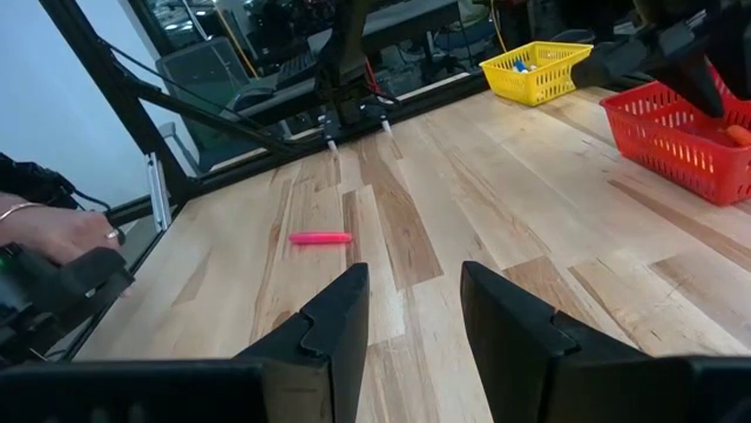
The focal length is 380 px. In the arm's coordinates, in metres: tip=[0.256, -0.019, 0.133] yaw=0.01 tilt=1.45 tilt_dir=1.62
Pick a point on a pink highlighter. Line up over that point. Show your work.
Pink highlighter: pixel (303, 236)
Going straight down, the gripper lands: below the picture
Gap right in the picture ≈ -0.155 m
Gap up in the picture ≈ 0.298 m
Picture right, in the arm's axes = (cos(yaw), sin(yaw)) = (cos(0.01), sin(0.01)) = (1.000, 0.010)
Picture up, in the arm's axes = (-sin(yaw), cos(yaw)) = (-0.010, 1.000)
Move = gap right × picture right + gap up × picture up = -0.155 × (1.000, 0.010) + 0.298 × (-0.010, 1.000) = (-0.158, 0.296) m
Goal = tip + move = (0.256, -0.019) + (-0.158, 0.296) = (0.098, 0.277) m
Distance to move = √((-0.158)² + 0.296²) = 0.336 m
Lined up before moving (within 0.02 m)? 0.336 ≥ 0.02, so no
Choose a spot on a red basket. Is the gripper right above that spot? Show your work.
Red basket: pixel (674, 140)
Going straight down, the gripper lands: below the picture
Gap right in the picture ≈ 0.206 m
Gap up in the picture ≈ 0.211 m
Picture right, in the arm's axes = (cos(yaw), sin(yaw)) = (cos(0.01), sin(0.01)) = (1.000, 0.010)
Picture up, in the arm's axes = (-sin(yaw), cos(yaw)) = (-0.010, 1.000)
Move = gap right × picture right + gap up × picture up = 0.206 × (1.000, 0.010) + 0.211 × (-0.010, 1.000) = (0.204, 0.213) m
Goal = tip + move = (0.256, -0.019) + (0.204, 0.213) = (0.460, 0.194) m
Distance to move = √(0.204² + 0.213²) = 0.295 m
Lined up (within 0.02 m)? 0.295 ≥ 0.02, so no
